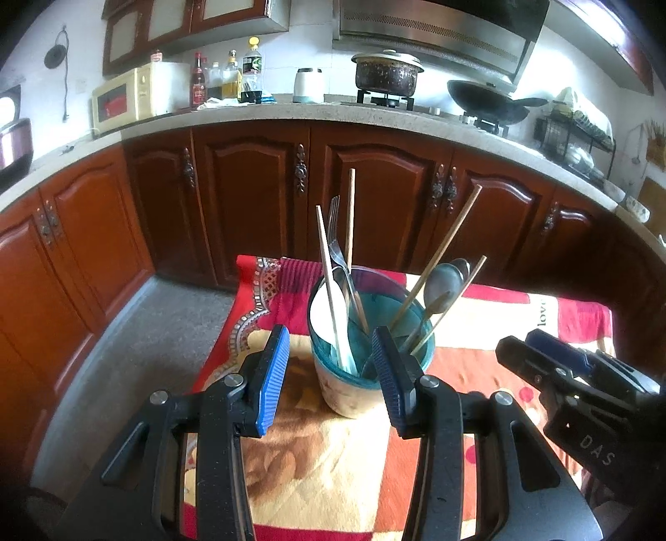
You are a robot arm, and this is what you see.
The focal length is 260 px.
Out of the patterned cloth at column 333, row 457 and the pot at column 386, row 72, closest to the camera is the patterned cloth.
Between the white spoon at column 324, row 312 and the wok at column 487, row 102, the one that comes first in depth is the white spoon.
Of the spot at pixel column 223, row 422 and the round utensil holder at column 354, row 391, nearest the camera position is the spot at pixel column 223, row 422.
